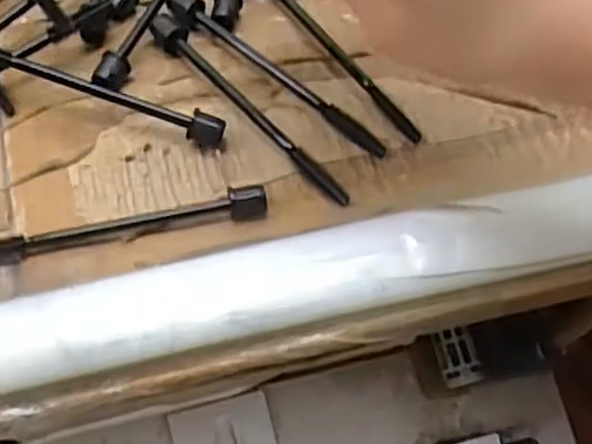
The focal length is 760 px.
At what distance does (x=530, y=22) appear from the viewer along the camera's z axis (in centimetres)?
17.2

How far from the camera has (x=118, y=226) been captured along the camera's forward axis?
0.24 meters

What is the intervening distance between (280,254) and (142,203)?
53 mm

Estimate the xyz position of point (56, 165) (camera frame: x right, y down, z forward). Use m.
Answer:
(-0.079, -0.019, 0.248)

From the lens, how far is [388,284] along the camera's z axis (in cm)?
21.9

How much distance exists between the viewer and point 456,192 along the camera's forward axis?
252mm

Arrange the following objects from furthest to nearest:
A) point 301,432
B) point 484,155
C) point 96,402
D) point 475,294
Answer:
point 301,432 > point 484,155 > point 475,294 > point 96,402

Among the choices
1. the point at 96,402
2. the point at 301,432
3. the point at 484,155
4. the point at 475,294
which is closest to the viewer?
the point at 96,402

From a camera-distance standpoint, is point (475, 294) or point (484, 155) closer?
point (475, 294)

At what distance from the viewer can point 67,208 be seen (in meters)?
0.24

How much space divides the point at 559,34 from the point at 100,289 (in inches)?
5.22

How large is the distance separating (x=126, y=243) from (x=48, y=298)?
3.4 cm

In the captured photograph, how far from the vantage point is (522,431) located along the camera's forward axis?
308 millimetres

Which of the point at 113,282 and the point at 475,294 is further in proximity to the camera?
the point at 475,294

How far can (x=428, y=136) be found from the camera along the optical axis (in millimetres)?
265

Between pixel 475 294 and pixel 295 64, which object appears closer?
pixel 475 294

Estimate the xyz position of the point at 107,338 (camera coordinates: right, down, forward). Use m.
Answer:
(-0.051, 0.032, 0.202)

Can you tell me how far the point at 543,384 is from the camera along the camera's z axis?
318 millimetres

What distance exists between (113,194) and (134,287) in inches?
1.83

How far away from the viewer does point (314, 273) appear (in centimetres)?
21.8

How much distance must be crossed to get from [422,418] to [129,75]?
174 mm

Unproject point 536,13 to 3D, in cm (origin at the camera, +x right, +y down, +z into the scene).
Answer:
(5.2, -4.6, 17.1)

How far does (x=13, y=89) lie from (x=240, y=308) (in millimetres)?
122
